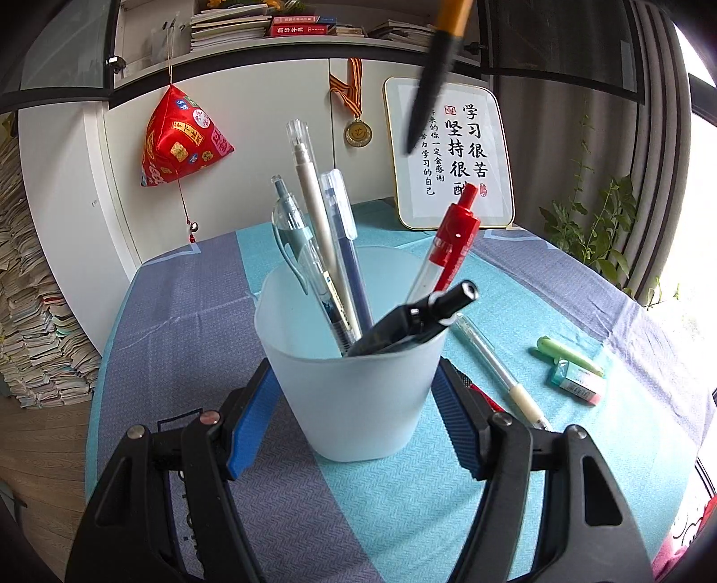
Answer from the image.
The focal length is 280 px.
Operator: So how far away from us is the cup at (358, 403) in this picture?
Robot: Approx. 89 millimetres.
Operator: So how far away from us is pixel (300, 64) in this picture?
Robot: Approx. 425 millimetres.
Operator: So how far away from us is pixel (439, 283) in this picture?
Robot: Approx. 95 millimetres.
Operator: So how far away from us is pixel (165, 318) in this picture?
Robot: Approx. 225 millimetres.
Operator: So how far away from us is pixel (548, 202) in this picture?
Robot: Approx. 653 millimetres.
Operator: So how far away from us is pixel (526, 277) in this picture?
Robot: Approx. 268 millimetres.
